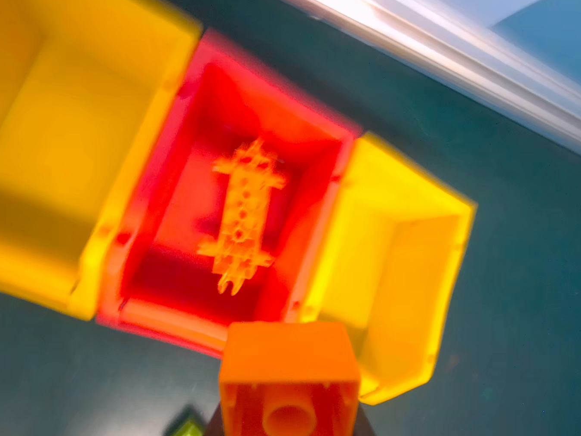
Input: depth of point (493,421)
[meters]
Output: 0.347
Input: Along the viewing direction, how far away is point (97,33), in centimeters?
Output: 20.6
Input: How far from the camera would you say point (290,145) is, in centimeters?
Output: 24.6
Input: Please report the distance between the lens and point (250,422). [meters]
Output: 0.064
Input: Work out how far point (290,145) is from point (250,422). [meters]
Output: 0.207
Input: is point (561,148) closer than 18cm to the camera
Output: No.
